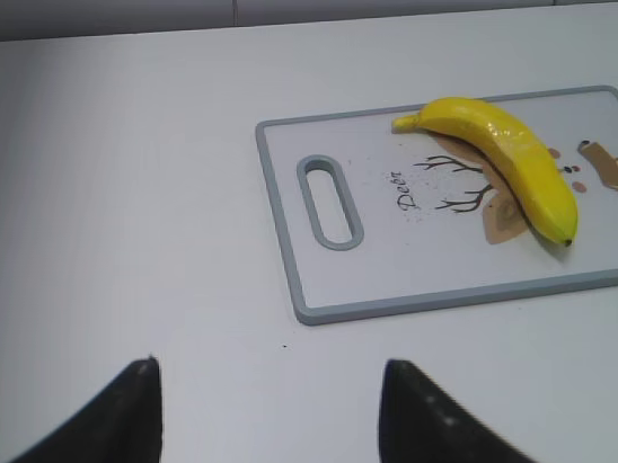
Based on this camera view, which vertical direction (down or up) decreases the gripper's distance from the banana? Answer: up
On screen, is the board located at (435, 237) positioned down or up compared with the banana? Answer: down
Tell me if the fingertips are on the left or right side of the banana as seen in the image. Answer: left
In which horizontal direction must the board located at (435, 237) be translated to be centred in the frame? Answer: left
